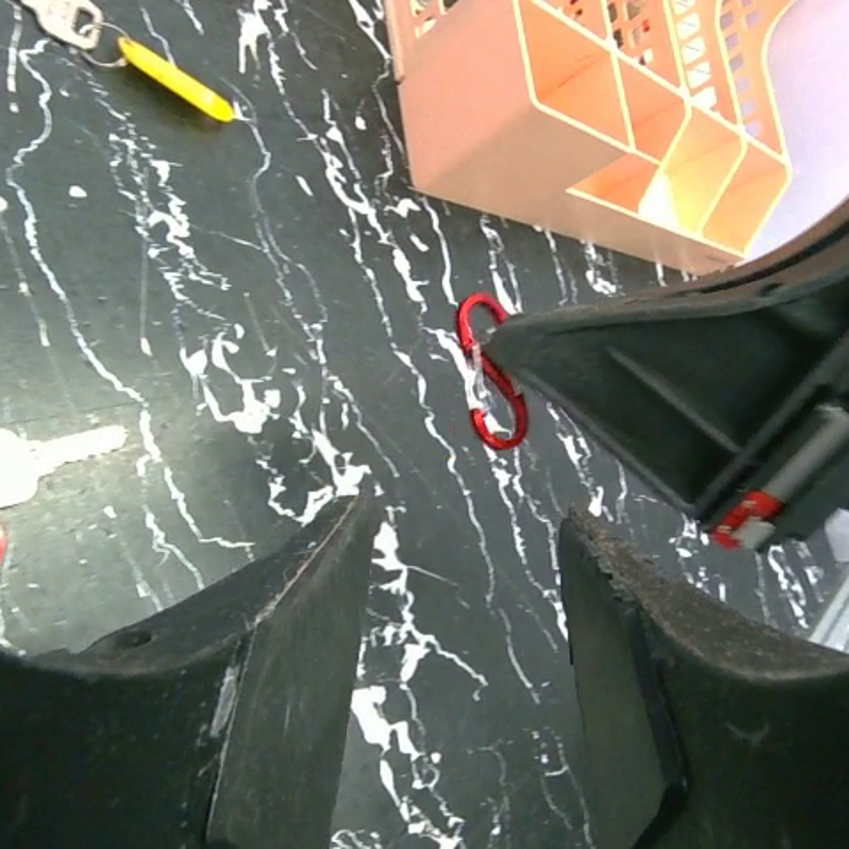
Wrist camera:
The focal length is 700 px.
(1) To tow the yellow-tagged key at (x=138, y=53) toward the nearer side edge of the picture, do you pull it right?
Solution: no
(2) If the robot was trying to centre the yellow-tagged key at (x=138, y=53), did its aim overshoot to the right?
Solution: yes
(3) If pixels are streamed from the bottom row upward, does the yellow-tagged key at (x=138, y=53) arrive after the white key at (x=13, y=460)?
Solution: yes
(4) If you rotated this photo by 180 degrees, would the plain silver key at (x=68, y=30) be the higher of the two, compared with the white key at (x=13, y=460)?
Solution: no
